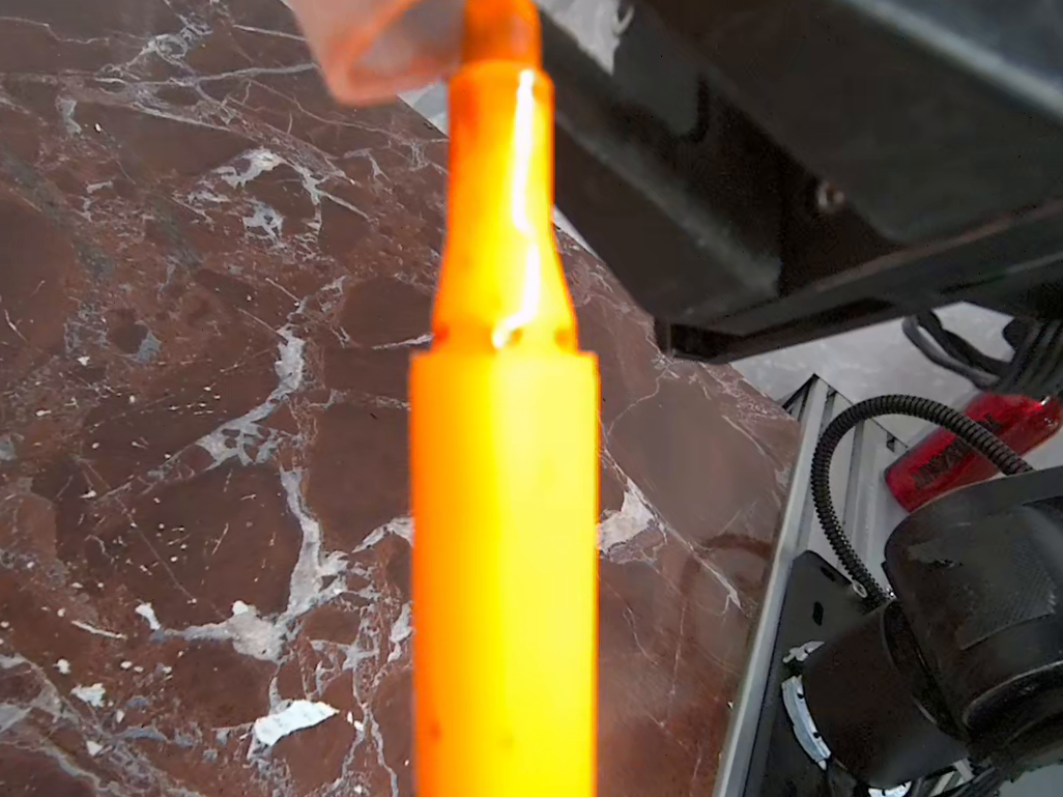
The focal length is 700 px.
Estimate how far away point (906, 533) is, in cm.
27.2
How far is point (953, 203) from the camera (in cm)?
6.6
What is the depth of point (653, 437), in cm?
42.9
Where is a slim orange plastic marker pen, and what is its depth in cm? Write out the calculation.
Location: (504, 618)
Endpoints: (413, 517), (598, 517)
Span in the image = 598 − 413 = 185 px
Physical span ≈ 1.4 cm
Depth = focal length × physical span ÷ span in the image = 700 × 1.4 ÷ 185 = 5.3 cm
